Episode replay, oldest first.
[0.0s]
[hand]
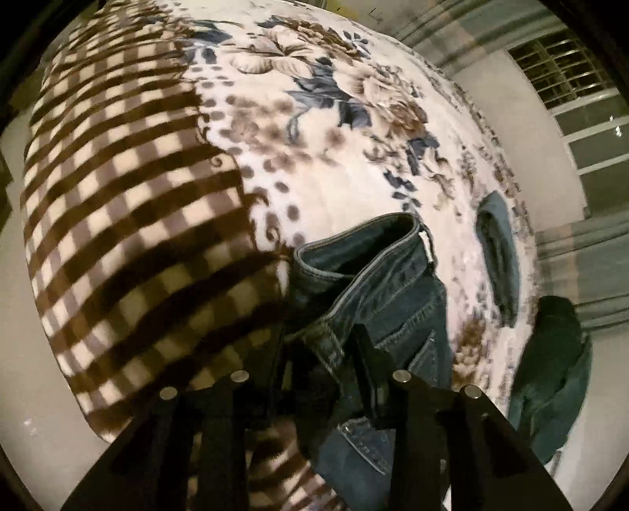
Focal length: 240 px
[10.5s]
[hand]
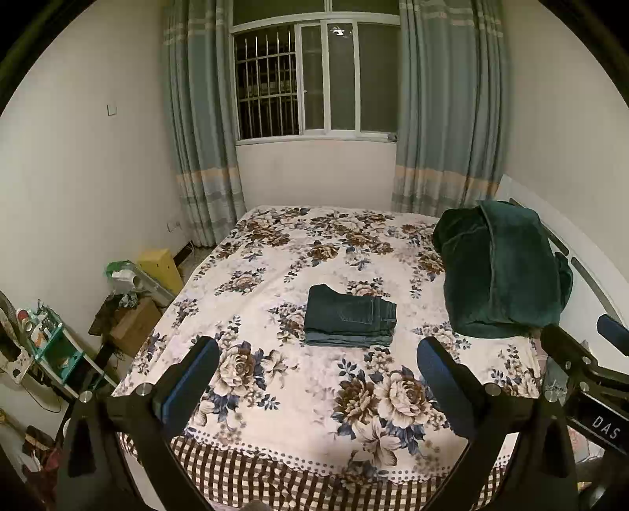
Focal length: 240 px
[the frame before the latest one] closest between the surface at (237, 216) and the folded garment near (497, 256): The surface at (237, 216).
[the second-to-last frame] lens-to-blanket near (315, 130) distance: 8 inches.
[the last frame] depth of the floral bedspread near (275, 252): 52 inches.
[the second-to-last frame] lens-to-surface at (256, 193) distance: 7 inches.
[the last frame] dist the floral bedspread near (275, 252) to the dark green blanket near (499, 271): 44 inches.
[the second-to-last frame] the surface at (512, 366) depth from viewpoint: 22 inches.
